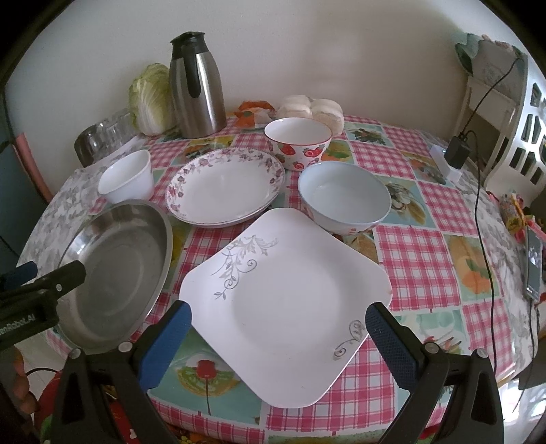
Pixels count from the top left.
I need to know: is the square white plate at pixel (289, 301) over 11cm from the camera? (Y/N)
Y
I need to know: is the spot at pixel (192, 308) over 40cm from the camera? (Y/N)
N
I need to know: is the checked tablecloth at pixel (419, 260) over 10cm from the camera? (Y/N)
Y
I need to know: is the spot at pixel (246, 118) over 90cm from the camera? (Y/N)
N
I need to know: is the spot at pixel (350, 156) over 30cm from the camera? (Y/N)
Y
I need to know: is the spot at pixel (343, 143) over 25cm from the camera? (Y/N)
Y
